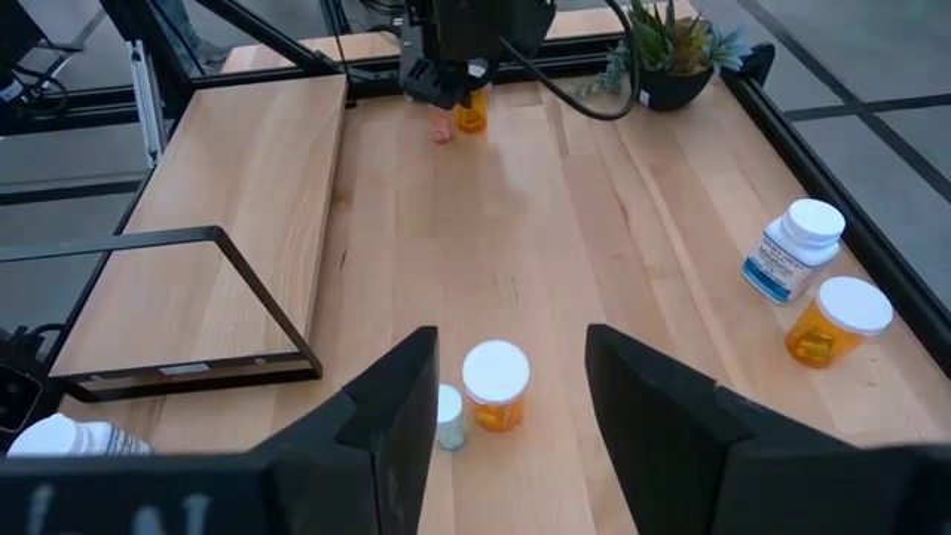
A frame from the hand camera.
1. If you ran np.fliplr on the photo, which side would the white-capped bottle seen at (797,247) appear on, left or right?
1: left
2: right
1
2. If this photo were rotated 180 degrees, which side would the white-capped bottle seen at (797,247) be on, left or right?
1: left
2: right
1
